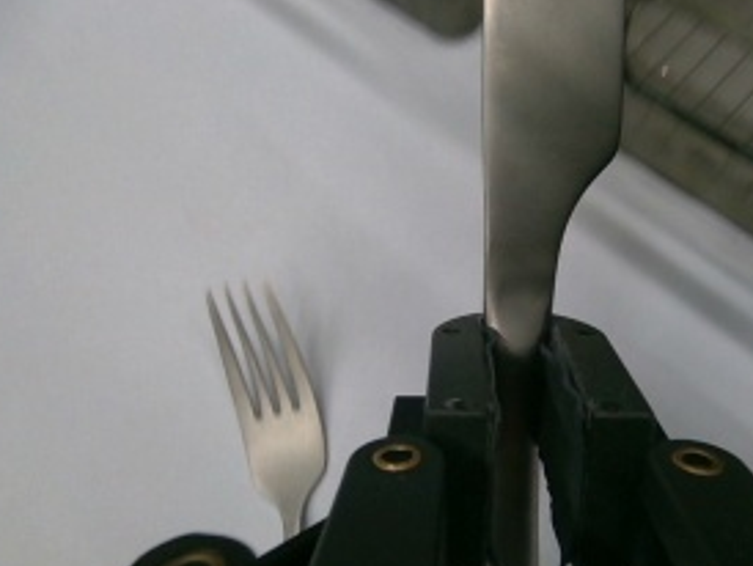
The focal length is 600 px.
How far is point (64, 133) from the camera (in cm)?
22.7
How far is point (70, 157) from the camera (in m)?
0.222
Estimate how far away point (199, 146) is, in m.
0.216
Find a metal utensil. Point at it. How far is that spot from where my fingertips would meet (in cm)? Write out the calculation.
Where the fingertips would meet: pixel (500, 353), depth ~ 11.2 cm
Metal utensil: pixel (281, 424), depth ~ 17.6 cm
Forward = object depth - fingertip depth = 17.6 - 11.2 = 6.4 cm
Right of the fingertips ~ -5.9 cm
Down from the fingertips ~ 2.5 cm
Distance = sqrt(forward**2 + right**2 + down**2) = sqrt(6.4**2 + (-5.9)**2 + 2.5**2) = 9.1 cm
